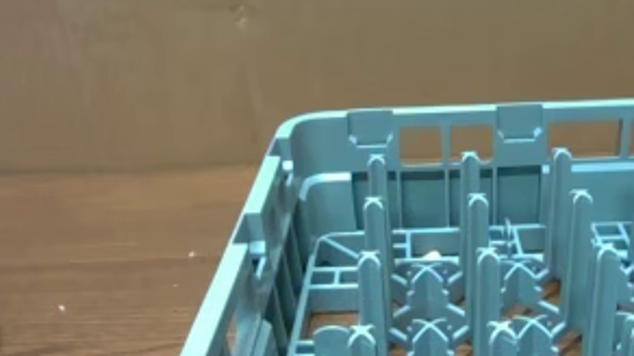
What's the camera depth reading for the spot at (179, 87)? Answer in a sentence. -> The spot at (179, 87) is at a depth of 62.6 cm.
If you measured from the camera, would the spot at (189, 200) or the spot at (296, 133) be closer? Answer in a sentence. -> Of the spot at (189, 200) and the spot at (296, 133), nearest the camera position is the spot at (296, 133).
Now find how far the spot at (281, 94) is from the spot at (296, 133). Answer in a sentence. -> The direct distance between the spot at (296, 133) and the spot at (281, 94) works out to 18.4 cm.
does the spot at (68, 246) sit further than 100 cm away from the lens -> No.
